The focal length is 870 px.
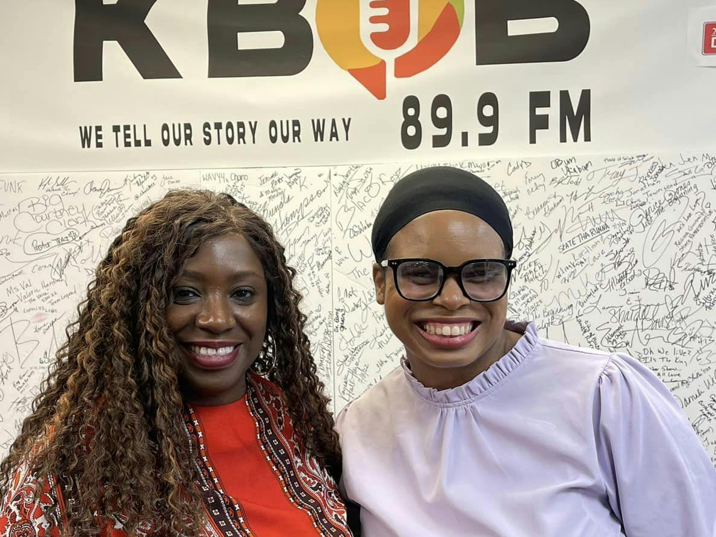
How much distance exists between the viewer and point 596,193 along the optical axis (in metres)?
2.75

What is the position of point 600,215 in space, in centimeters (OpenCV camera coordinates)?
(75, -16, 275)

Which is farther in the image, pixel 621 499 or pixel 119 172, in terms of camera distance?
pixel 119 172

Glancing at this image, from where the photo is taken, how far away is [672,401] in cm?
137

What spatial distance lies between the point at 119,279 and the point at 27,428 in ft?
0.99

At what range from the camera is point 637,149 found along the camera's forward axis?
277 cm

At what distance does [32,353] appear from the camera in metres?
2.86

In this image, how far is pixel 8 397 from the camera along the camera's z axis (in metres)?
2.86

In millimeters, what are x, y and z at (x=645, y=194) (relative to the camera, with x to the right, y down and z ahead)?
(884, -230, 2744)

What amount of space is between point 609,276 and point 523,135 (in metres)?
0.52

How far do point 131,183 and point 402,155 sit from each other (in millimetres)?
887

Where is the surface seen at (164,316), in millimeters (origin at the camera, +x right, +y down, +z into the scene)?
(-287, 72, 1276)

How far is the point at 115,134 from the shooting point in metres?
2.85

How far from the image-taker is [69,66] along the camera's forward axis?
2.85 m

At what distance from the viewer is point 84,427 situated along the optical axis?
4.14ft

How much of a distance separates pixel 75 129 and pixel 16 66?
11.7 inches

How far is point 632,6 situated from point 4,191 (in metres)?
2.11

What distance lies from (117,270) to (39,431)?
0.28 m

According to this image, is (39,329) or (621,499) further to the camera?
(39,329)

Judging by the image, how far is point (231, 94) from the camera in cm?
283

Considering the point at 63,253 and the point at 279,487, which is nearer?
the point at 279,487
